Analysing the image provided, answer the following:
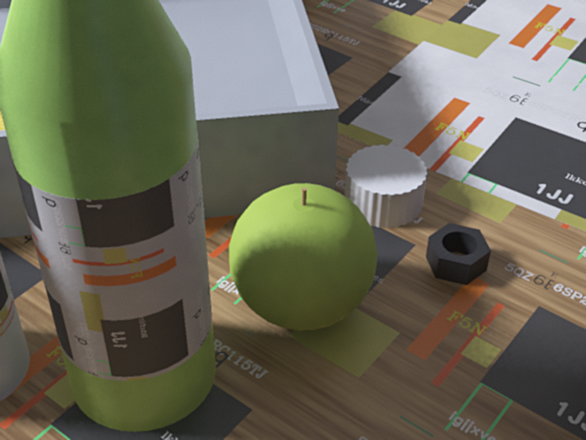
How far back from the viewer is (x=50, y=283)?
387mm

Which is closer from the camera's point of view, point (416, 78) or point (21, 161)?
point (21, 161)

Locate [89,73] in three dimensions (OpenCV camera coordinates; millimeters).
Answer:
(-72, -51, 311)

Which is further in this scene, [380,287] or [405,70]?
[405,70]

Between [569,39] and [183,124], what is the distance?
0.483 m

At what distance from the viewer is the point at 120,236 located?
35.4 centimetres

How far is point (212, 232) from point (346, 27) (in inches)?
10.75

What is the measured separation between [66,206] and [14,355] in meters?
0.138

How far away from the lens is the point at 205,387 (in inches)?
17.73

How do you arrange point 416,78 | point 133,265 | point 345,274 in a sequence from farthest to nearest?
1. point 416,78
2. point 345,274
3. point 133,265

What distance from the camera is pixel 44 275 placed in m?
0.391

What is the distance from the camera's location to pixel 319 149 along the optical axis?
0.538 metres

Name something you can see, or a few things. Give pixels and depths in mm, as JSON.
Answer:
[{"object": "cap", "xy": [386, 184], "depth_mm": 543}]

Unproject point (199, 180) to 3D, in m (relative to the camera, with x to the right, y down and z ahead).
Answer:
(-0.040, -0.017, 0.378)

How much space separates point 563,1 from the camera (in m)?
0.780

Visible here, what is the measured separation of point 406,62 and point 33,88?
1.421ft

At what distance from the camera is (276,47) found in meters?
0.712

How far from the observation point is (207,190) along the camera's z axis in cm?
54.5
